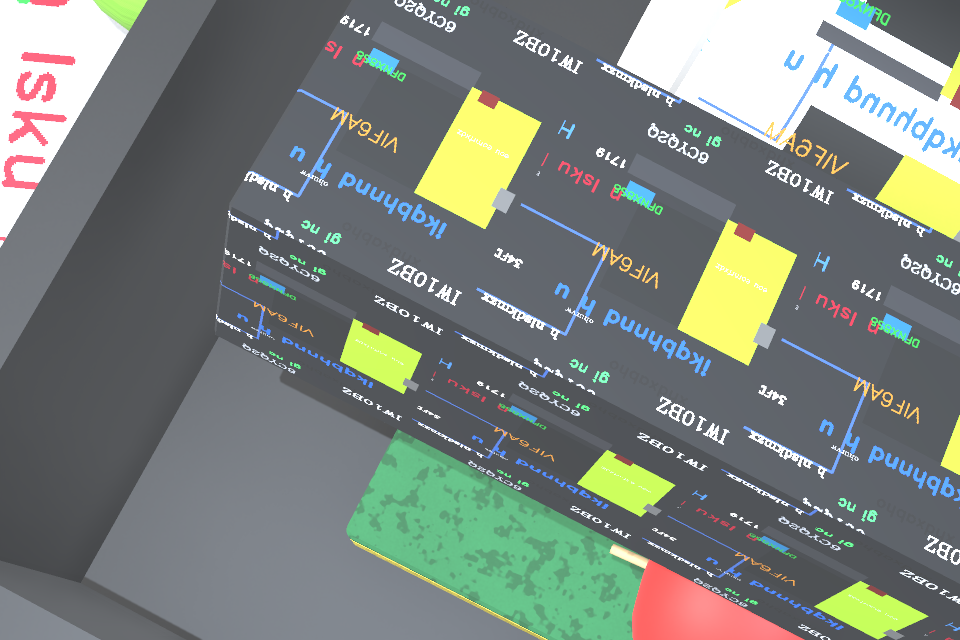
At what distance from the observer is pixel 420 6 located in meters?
0.343

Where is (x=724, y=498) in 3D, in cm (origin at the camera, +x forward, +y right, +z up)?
(33.7, 4.6, -3.4)

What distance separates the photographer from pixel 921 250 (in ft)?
1.129

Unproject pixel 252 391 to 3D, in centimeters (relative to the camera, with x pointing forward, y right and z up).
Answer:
(52.8, -6.8, -2.1)

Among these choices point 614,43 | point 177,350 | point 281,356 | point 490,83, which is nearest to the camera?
point 490,83

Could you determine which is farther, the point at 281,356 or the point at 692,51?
the point at 692,51

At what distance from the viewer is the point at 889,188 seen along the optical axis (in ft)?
1.451

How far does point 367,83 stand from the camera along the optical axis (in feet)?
1.099

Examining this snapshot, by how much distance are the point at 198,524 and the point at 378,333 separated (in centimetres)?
19.7

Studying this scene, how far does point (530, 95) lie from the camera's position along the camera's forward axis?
34.0cm

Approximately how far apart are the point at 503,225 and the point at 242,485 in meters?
0.217

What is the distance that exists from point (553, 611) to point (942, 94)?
0.173 m

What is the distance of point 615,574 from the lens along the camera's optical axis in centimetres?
49.2

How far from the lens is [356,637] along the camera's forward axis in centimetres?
51.4

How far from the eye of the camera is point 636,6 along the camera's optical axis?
0.554 metres

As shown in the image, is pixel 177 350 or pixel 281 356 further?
pixel 177 350

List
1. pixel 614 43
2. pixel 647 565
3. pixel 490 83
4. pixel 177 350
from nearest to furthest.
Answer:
pixel 490 83 < pixel 647 565 < pixel 177 350 < pixel 614 43

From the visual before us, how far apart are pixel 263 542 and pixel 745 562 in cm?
19.8

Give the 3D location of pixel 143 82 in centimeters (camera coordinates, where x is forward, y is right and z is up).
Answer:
(37.3, -7.1, 5.0)

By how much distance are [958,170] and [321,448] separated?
20.1 centimetres

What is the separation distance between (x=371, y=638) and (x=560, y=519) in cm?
6.8

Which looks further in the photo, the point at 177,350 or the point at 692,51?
the point at 177,350

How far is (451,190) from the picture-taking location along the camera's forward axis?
33.1 cm
